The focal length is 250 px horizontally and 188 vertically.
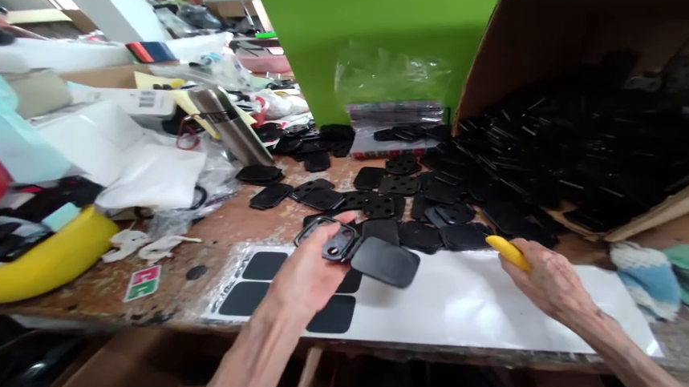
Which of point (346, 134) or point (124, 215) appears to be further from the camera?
point (346, 134)

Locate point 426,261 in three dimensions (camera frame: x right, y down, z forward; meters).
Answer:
(0.122, 0.136, 0.365)

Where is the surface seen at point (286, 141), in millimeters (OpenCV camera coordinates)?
(-153, -194, 748)

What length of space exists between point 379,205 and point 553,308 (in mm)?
313

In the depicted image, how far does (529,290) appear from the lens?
0.236 meters

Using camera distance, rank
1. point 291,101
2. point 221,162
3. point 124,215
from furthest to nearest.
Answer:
point 291,101
point 221,162
point 124,215

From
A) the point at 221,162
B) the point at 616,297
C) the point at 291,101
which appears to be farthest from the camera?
the point at 291,101

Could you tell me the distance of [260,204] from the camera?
56.1cm

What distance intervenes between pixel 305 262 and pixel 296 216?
0.262 meters

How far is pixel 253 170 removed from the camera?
64.7cm

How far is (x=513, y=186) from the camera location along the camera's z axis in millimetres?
387

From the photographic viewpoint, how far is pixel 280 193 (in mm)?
574

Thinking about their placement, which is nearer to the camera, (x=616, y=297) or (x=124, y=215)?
(x=616, y=297)

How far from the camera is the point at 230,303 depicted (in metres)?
0.400

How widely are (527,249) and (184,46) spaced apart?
2.004 m

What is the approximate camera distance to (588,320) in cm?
18.7

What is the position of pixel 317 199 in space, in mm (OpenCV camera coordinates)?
(-49, 14, 527)

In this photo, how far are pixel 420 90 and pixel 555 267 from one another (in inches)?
21.60

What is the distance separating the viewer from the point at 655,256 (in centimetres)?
24.7

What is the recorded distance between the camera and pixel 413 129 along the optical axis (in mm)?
600

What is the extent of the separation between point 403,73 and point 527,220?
48.6 cm

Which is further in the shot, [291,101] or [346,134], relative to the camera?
[291,101]

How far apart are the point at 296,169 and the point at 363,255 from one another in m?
0.412
